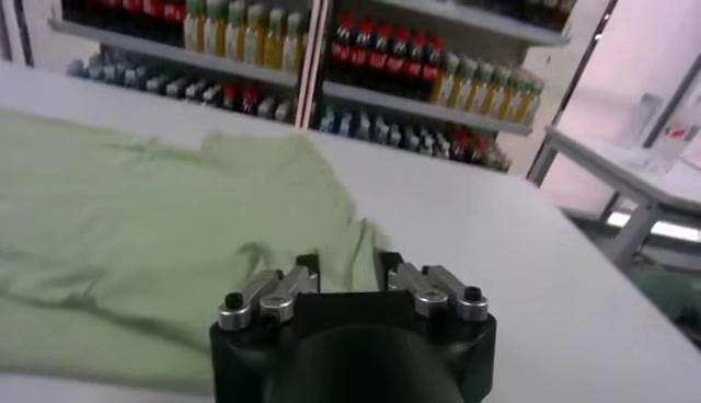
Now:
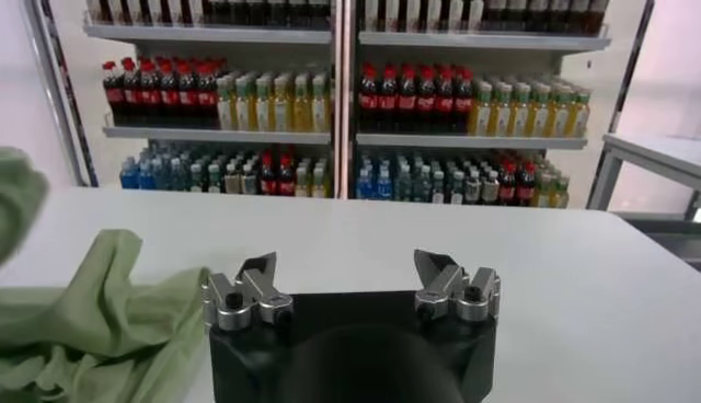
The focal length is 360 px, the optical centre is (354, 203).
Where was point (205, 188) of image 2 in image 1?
hidden
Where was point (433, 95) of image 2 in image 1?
[403, 58]
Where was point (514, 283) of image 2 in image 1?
[434, 216]
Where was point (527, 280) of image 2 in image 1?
[445, 217]
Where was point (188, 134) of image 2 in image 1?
[148, 47]
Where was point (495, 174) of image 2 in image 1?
[447, 146]
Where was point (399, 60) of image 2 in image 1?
[376, 17]
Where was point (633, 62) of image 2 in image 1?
[583, 66]
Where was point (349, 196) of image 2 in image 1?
hidden
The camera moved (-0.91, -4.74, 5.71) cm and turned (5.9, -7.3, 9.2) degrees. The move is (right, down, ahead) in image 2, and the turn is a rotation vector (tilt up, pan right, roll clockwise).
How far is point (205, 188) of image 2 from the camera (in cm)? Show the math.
In image 1: hidden, so can't triangulate
Depth: about 147.5 cm
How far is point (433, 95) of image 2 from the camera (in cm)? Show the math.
In image 1: (403, 58)
Lens distortion: small
Without the rotation = (403, 58) rotated by (-5.9, 7.3, -9.2) degrees = (427, 87)
Disparity in y = 87 - 95 = -8 px, too small to triangulate
Depth: about 132.8 cm
